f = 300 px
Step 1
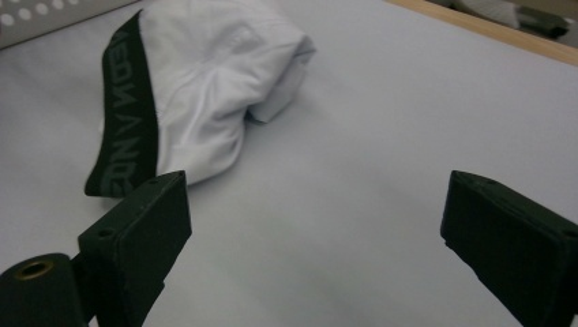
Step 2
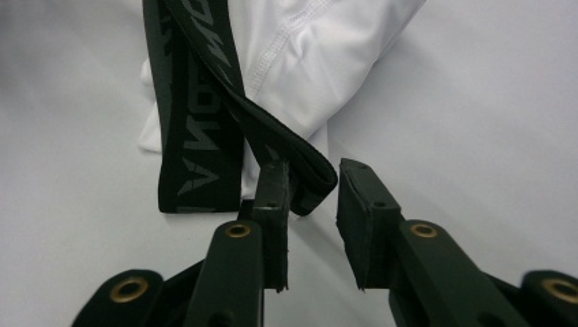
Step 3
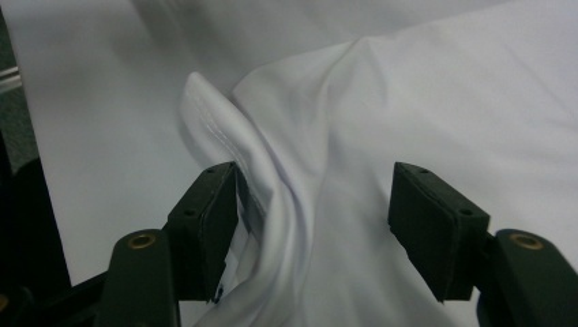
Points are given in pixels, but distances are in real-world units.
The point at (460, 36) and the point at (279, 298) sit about 0.16m from each other.
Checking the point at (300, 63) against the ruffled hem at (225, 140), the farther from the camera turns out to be the point at (300, 63).
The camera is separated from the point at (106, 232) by 0.11m.
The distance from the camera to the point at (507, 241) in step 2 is 0.12m.
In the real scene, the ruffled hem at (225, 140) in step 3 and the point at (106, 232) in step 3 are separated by 0.05m, point to point.
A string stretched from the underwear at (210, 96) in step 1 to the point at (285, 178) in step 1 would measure 0.07m.
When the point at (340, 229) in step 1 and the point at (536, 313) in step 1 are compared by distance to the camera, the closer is the point at (536, 313) in step 1.
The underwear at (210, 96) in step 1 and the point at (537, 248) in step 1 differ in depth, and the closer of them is the point at (537, 248) in step 1.
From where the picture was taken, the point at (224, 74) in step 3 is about 0.14m away.
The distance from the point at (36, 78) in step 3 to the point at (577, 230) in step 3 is 0.24m.
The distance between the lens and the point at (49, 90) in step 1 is 0.24m.
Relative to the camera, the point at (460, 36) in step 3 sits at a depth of 0.16m.
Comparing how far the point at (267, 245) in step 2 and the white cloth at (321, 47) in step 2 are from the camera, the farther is the white cloth at (321, 47) in step 2.
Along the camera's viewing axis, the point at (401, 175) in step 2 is 0.14m out.
